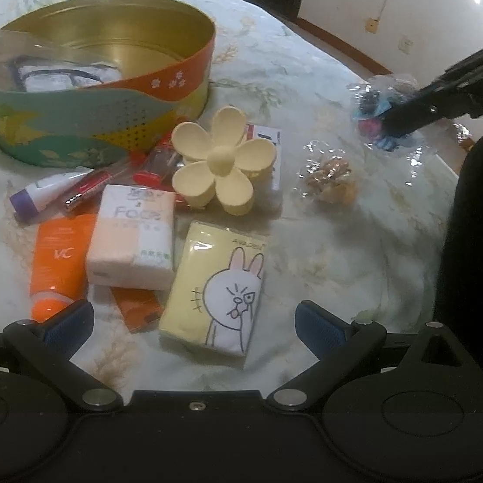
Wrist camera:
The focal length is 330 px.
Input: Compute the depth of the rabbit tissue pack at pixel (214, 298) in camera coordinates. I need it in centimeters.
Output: Estimated at 18.9 cm.
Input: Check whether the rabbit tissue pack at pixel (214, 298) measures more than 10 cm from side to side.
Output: nope
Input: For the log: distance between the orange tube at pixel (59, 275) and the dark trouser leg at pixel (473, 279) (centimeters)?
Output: Best guess: 32.2 cm.
